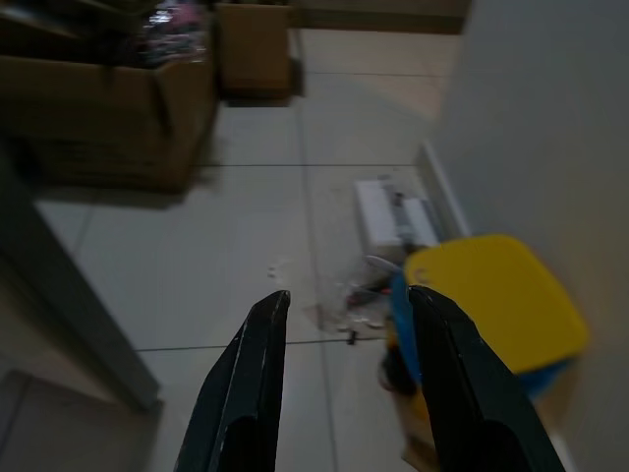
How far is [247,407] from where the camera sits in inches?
2.73

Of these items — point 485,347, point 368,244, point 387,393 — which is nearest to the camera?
point 485,347

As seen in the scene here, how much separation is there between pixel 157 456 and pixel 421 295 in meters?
0.768

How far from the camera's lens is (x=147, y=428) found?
72.1 cm

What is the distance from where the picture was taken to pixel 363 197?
100.8cm

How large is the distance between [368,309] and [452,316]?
0.817 metres

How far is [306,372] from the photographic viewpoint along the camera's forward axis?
81.0cm

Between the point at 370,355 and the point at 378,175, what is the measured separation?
1.825 ft

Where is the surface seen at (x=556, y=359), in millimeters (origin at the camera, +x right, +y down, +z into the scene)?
(341, 180, 552)

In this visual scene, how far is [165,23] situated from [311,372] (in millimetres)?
819

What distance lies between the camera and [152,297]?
2.872 feet

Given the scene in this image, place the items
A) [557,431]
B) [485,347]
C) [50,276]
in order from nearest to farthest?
1. [485,347]
2. [50,276]
3. [557,431]

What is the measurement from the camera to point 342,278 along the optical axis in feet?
3.108

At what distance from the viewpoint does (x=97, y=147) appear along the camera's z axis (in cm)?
95.2

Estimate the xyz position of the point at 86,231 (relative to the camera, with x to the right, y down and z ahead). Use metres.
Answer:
(-0.551, 0.002, 0.968)

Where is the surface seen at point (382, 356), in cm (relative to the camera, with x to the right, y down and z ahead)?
(14.8, 26.7, 84.4)

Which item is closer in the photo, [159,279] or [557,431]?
[557,431]

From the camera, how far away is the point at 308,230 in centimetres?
103.4

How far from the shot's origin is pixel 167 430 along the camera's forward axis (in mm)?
722

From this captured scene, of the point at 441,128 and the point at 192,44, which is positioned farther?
the point at 441,128

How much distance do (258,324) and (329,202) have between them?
1.020 meters

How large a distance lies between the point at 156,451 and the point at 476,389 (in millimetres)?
787

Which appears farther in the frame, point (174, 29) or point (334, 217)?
point (334, 217)
